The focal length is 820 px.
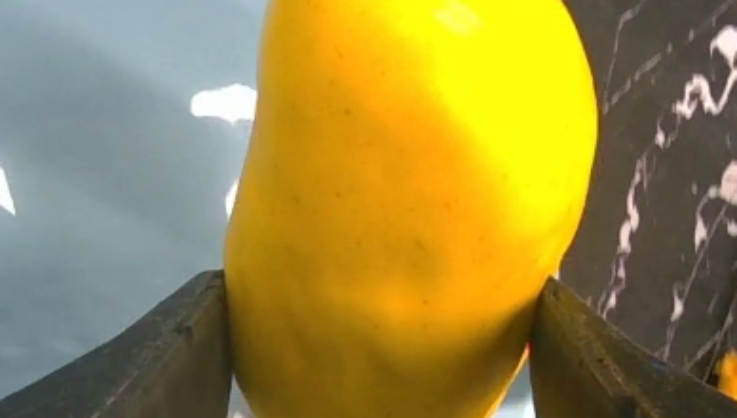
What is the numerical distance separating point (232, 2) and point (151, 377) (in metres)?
0.186

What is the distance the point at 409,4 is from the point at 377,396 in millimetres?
61

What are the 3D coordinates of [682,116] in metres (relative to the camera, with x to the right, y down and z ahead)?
(0.134, -0.039, 0.345)

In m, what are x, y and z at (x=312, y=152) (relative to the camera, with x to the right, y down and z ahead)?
(-0.007, -0.007, 0.106)

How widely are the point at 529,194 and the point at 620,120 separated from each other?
9.55 inches

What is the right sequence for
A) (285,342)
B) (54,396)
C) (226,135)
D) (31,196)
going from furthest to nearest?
(226,135) → (31,196) → (285,342) → (54,396)

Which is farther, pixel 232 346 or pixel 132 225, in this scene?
pixel 132 225

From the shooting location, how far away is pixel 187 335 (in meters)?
0.114

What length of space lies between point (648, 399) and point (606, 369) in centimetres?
1.0

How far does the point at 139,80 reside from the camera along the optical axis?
25.0 centimetres

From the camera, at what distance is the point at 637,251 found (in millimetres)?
334

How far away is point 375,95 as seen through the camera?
9.8cm

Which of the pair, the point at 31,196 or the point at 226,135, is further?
the point at 226,135

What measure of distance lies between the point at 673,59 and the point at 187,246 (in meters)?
0.219

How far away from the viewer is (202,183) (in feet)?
0.847

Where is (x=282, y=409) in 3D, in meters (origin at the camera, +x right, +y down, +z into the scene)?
(-0.014, 0.033, 0.135)

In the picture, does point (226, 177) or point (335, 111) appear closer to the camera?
point (335, 111)

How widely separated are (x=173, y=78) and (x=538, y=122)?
0.575 feet

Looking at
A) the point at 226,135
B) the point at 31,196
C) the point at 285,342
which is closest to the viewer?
the point at 285,342

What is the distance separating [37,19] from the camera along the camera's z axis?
0.784 ft

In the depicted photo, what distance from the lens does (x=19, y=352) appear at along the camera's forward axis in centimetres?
23.7

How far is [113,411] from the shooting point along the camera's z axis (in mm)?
87

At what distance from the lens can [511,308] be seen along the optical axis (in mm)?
122
